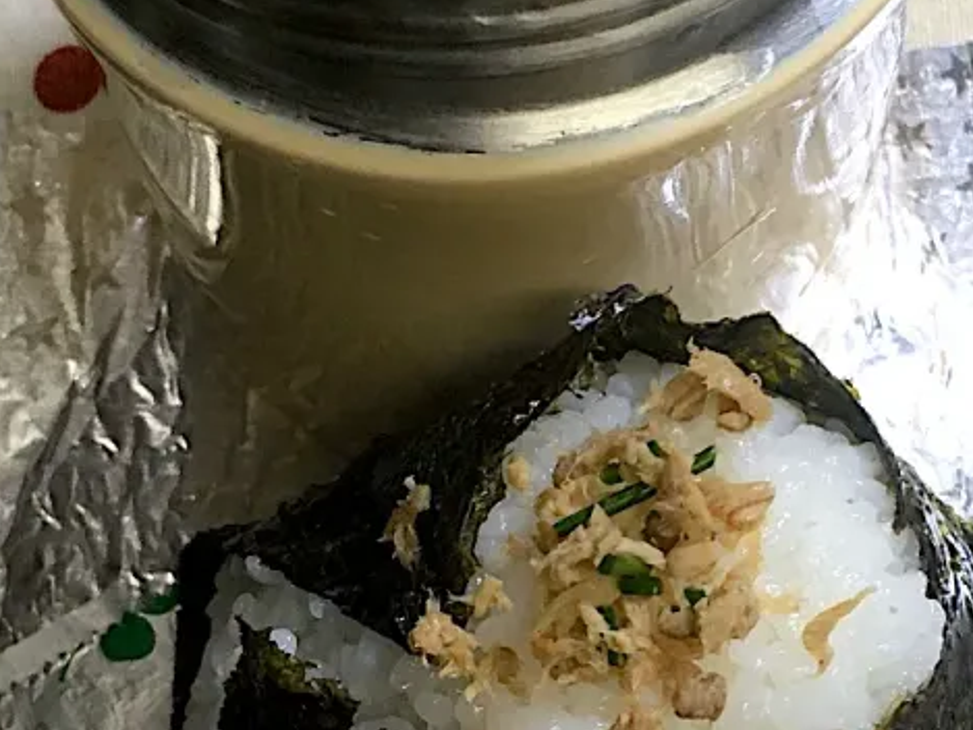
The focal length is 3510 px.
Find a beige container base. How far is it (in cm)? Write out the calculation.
Pixel: (482, 231)
Endpoints: (179, 231), (874, 158)
Apparent span = sqrt((874 - 179)**2 + (231 - 158)**2) = 699 px
Real span ~ 7.5 cm
Depth = focal length * real span / apparent span = 3510 * 7.5 / 699 = 37.7 cm
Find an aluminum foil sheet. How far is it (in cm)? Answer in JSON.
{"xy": [932, 310], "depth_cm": 42.8}
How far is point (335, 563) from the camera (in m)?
0.369
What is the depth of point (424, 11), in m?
0.332
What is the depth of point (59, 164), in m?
0.433
